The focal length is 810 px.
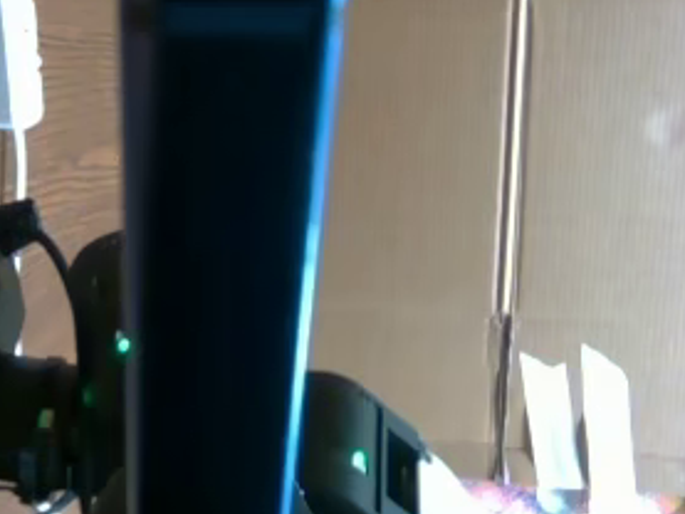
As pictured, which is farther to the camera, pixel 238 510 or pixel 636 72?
pixel 636 72

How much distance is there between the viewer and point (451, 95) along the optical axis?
3.203 ft

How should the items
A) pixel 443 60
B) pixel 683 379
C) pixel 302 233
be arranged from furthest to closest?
pixel 683 379, pixel 443 60, pixel 302 233

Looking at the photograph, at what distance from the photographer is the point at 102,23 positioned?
31.09 inches

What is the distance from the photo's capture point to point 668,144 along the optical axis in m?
0.988

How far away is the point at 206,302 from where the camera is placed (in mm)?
49

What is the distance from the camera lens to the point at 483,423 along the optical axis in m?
1.092

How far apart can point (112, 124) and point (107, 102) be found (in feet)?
0.096

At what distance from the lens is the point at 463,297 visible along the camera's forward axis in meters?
1.045

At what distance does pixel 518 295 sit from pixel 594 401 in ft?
0.540

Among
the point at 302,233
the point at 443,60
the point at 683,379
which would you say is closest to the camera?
the point at 302,233

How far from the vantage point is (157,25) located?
0.042 m

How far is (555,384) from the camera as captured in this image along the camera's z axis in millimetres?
1073

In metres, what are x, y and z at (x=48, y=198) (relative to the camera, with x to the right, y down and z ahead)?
(-0.254, -0.050, 0.662)

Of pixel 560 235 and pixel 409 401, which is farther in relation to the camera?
pixel 409 401

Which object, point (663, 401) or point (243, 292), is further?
point (663, 401)

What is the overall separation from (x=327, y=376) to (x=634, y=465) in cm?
84.1

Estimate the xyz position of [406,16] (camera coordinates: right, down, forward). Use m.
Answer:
(0.070, -0.279, 0.952)

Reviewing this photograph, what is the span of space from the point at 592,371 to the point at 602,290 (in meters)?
0.104

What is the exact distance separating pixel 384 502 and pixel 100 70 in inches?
23.31

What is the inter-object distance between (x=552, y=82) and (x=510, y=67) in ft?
0.160

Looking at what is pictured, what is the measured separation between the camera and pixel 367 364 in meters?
1.076

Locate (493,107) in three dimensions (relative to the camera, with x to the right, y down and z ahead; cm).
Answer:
(16.7, -17.4, 98.0)
